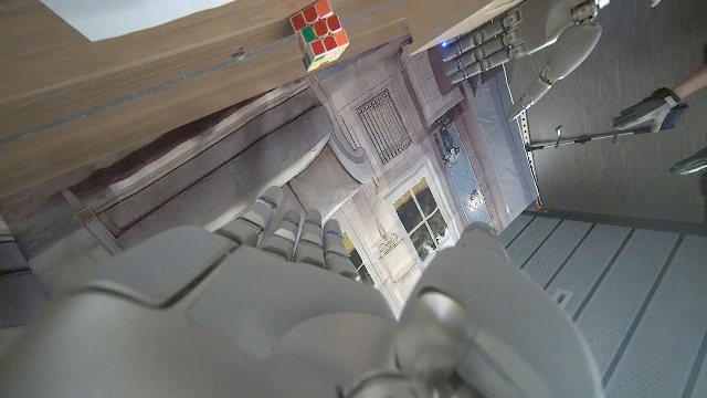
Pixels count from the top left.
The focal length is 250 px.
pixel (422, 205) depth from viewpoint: 901mm
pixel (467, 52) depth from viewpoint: 402mm
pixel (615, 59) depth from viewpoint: 1455mm
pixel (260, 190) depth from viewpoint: 651mm
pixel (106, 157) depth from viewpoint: 540mm
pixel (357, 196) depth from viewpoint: 784mm
